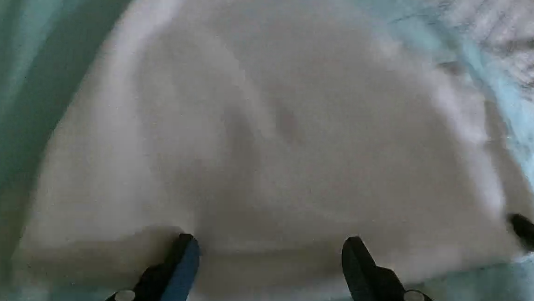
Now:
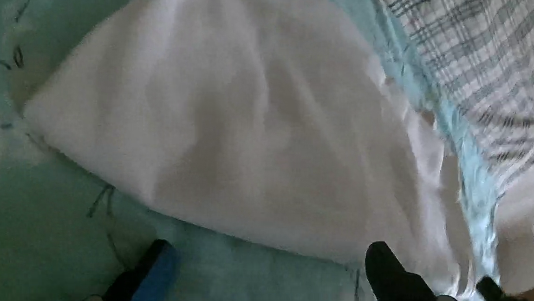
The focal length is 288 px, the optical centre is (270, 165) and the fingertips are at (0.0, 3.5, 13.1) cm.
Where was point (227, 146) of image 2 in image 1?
[238, 196]
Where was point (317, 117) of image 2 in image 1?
[332, 119]
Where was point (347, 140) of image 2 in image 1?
[373, 132]
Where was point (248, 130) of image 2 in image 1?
[256, 168]
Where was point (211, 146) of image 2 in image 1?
[221, 207]
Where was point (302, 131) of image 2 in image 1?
[318, 141]
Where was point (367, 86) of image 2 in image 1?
[380, 61]
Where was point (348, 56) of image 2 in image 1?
[347, 37]
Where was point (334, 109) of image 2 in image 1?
[349, 102]
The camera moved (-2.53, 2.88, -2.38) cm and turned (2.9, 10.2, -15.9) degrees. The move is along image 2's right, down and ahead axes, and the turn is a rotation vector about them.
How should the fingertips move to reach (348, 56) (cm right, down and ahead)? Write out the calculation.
Match in image 1: (347, 37)
Lens distortion: too large to triangulate
Depth by eye ≈ 25.5 cm
Right of the camera ≈ 7.5 cm
Down from the camera ≈ -10.5 cm
Offset = (right, down, depth) − fingertips = (7.5, -10.5, 25.5) − (0.0, 3.5, 13.1) = (7.5, -14.0, 12.4) cm
Between the fingers? no
